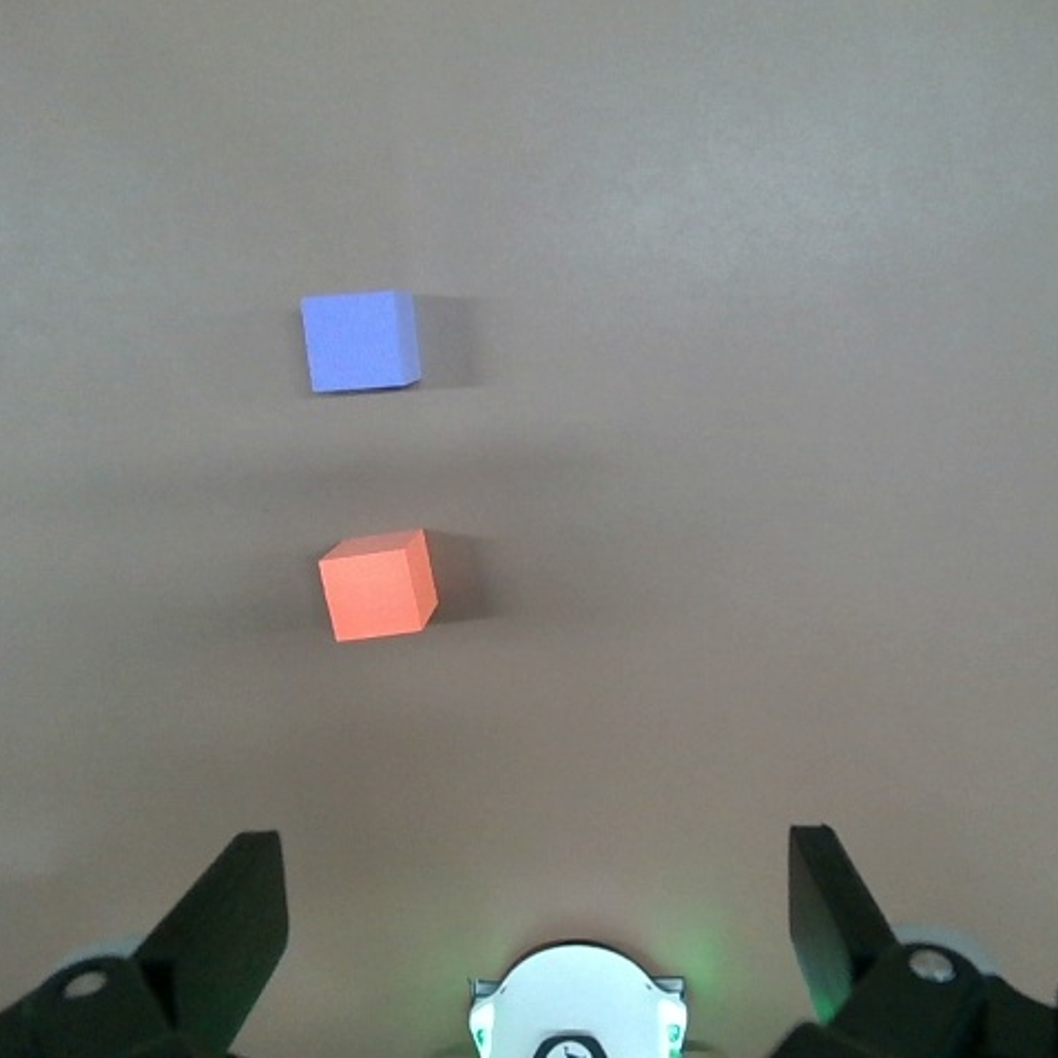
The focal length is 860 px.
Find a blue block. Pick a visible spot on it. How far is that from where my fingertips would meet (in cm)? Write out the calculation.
Where the fingertips would meet: at (537, 842), depth ≈ 16.4 cm
Blue block: at (359, 337), depth ≈ 54.4 cm
Forward = object depth - fingertip depth = 54.4 - 16.4 = 38.0 cm
Right of the fingertips ≈ -13.8 cm
Down from the fingertips ≈ -18.2 cm
Straight-line distance = √(forward² + right² + down²) = √(38.0² + (-13.8)² + (-18.2)²) = 44.3 cm
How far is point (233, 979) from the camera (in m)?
0.129
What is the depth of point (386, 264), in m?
0.591
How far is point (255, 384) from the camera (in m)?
0.614
